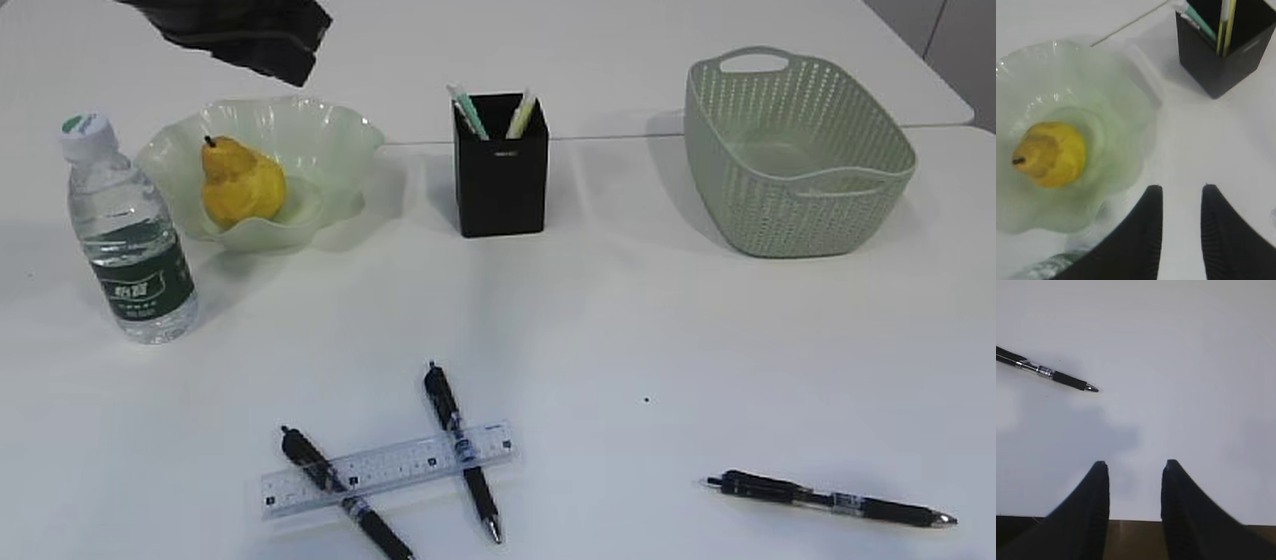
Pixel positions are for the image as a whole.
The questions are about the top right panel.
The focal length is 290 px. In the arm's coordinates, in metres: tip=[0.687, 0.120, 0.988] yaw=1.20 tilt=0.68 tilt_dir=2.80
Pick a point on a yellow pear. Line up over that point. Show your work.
Yellow pear: at (1051, 153)
Going straight down, the gripper lands at: (1184, 218)
Error right in the picture ≈ -0.130 m
Error up in the picture ≈ 0.059 m
Picture right, in the arm's axes = (cos(yaw), sin(yaw)) = (cos(1.20), sin(1.20)) = (0.362, 0.932)
Picture up, in the arm's axes = (-sin(yaw), cos(yaw)) = (-0.932, 0.362)
Move = error right × picture right + error up × picture up = -0.130 × (0.362, 0.932) + 0.059 × (-0.932, 0.362) = (-0.102, -0.100) m
Target = tip + move = (0.687, 0.120) + (-0.102, -0.100) = (0.585, 0.020) m
Length of the move = √((-0.102)² + (-0.100)²) = 0.143 m
Lined up before moving (within 0.02 m)? 0.143 ≥ 0.02, so no
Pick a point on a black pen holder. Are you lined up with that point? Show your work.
Black pen holder: at (1229, 46)
Going straight down, the gripper lands at: (1184, 218)
Error right in the picture ≈ 0.052 m
Error up in the picture ≈ 0.187 m
Picture right, in the arm's axes = (cos(yaw), sin(yaw)) = (cos(1.20), sin(1.20)) = (0.362, 0.932)
Picture up, in the arm's axes = (-sin(yaw), cos(yaw)) = (-0.932, 0.362)
Move = error right × picture right + error up × picture up = 0.052 × (0.362, 0.932) + 0.187 × (-0.932, 0.362) = (-0.155, 0.116) m
Target = tip + move = (0.687, 0.120) + (-0.155, 0.116) = (0.532, 0.236) m
Length of the move = √((-0.155)² + 0.116²) = 0.194 m
Lined up (within 0.02 m)? 0.194 ≥ 0.02, so no
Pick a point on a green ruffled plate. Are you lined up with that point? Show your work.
Green ruffled plate: at (1127, 87)
Going straight down, the gripper lands at: (1184, 218)
Error right in the picture ≈ -0.064 m
Error up in the picture ≈ 0.139 m
Picture right, in the arm's axes = (cos(yaw), sin(yaw)) = (cos(1.20), sin(1.20)) = (0.362, 0.932)
Picture up, in the arm's axes = (-sin(yaw), cos(yaw)) = (-0.932, 0.362)
Move = error right × picture right + error up × picture up = -0.064 × (0.362, 0.932) + 0.139 × (-0.932, 0.362) = (-0.153, -0.009) m
Target = tip + move = (0.687, 0.120) + (-0.153, -0.009) = (0.534, 0.111) m
Length of the move = √((-0.153)² + (-0.009)²) = 0.153 m
Lined up (within 0.02 m)? 0.153 ≥ 0.02, so no
